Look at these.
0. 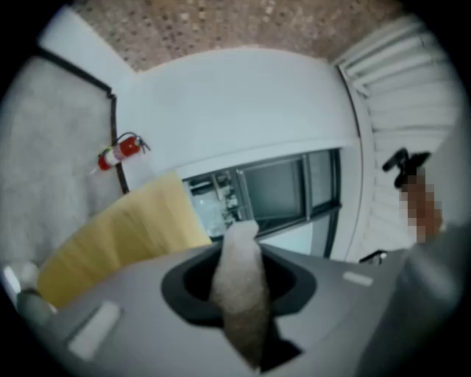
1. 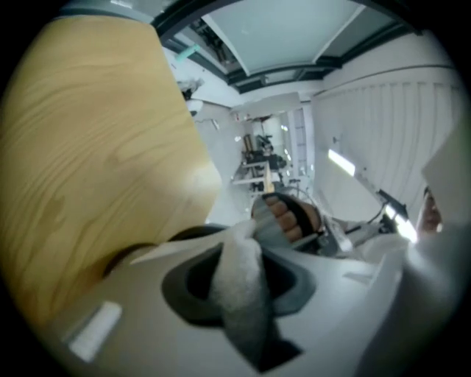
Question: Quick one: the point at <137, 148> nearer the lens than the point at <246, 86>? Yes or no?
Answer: Yes

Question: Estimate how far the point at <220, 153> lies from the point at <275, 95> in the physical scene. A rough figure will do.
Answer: 74 inches

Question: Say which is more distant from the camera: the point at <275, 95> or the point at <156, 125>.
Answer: The point at <275, 95>

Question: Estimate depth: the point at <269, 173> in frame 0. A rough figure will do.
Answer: 55 inches

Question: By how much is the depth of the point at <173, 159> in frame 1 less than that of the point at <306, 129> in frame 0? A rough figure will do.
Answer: 24 inches

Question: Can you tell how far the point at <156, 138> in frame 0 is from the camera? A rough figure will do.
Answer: 28 inches

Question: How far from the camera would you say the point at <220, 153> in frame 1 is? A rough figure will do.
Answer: 72 inches

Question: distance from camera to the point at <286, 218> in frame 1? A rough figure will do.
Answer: 5 inches

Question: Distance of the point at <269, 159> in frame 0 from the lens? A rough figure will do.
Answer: 44 inches

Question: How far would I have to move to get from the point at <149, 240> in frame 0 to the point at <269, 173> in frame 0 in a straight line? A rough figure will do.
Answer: 54 inches

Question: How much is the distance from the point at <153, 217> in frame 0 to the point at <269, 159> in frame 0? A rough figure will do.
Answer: 43 inches

